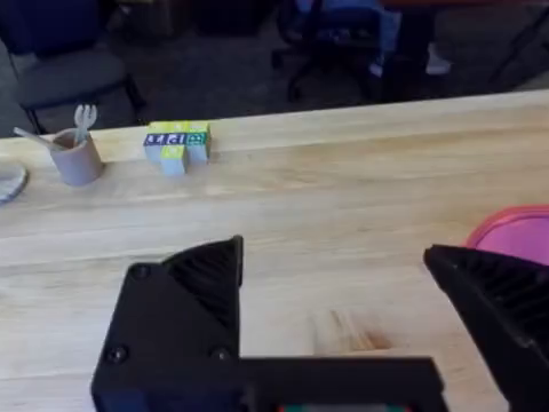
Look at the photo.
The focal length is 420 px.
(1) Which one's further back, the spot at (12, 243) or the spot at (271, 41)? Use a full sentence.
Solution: Given the spot at (12, 243) and the spot at (271, 41), the farther one from the lens is the spot at (271, 41).
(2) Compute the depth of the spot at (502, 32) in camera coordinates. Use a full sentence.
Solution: From where the picture was taken, the spot at (502, 32) is about 2.52 m away.
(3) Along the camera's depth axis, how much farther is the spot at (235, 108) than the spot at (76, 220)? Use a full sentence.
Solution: The distance from the camera to the spot at (235, 108) exceeds that to the spot at (76, 220) by 1.77 m.
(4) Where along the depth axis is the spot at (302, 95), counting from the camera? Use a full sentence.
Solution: The spot at (302, 95) sits 2.32 m from the camera.
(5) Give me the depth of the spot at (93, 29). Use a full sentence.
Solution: The spot at (93, 29) appears at a camera distance of 1.96 m.
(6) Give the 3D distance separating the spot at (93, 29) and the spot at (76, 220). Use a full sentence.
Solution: The distance of the spot at (93, 29) from the spot at (76, 220) is about 1.81 m.
